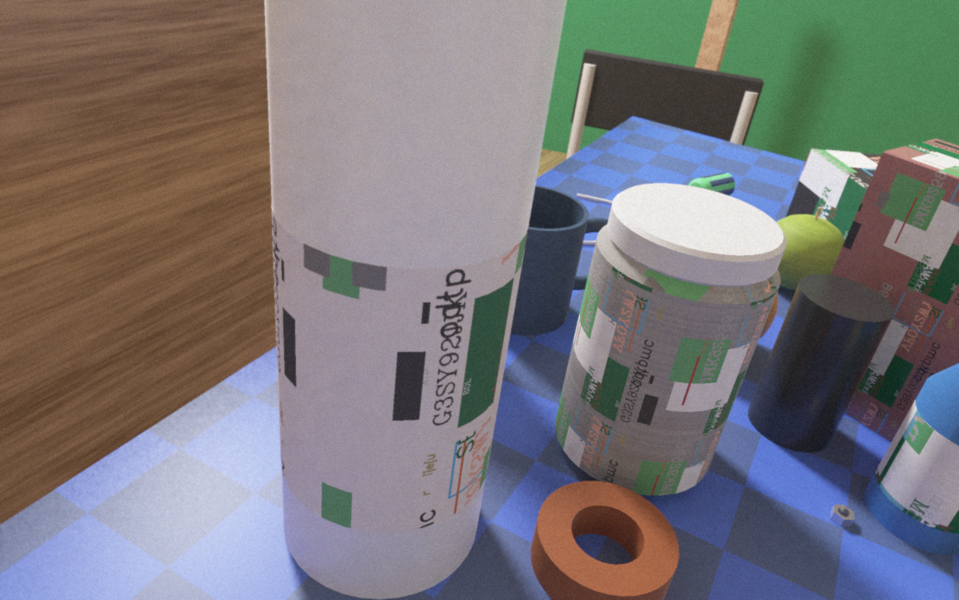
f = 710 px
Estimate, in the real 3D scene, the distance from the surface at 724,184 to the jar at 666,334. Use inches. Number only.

17.8

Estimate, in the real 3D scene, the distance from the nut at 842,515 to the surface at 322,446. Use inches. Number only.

10.4

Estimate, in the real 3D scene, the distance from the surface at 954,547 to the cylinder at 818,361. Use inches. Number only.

4.2

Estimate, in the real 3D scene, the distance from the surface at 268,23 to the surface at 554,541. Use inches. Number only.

8.9

